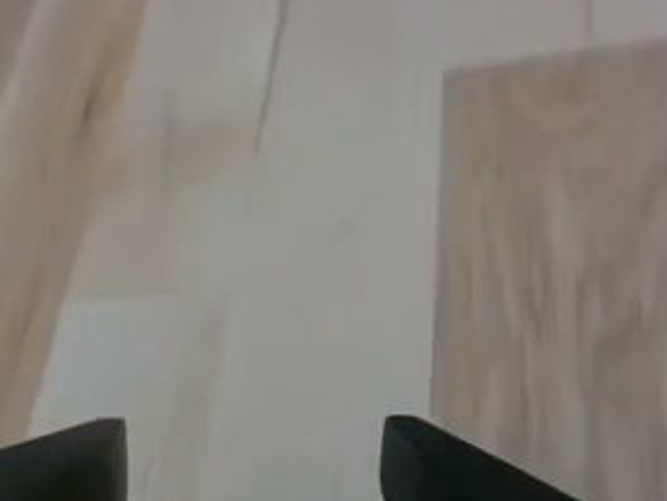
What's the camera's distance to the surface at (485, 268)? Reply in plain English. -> From where the picture was taken, the surface at (485, 268) is about 16.6 cm away.
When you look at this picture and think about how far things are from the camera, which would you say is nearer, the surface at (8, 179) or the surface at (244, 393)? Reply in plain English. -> In the depth comparison of the surface at (8, 179) and the surface at (244, 393), the closer one is the surface at (244, 393).
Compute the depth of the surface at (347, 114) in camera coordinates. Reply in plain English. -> Looking through the camera, the surface at (347, 114) is about 19.7 cm away.
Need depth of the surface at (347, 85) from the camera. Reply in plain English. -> The surface at (347, 85) sits 20.2 cm from the camera.
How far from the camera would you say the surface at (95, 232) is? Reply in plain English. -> The image puts the surface at (95, 232) at a depth of 19.5 cm.
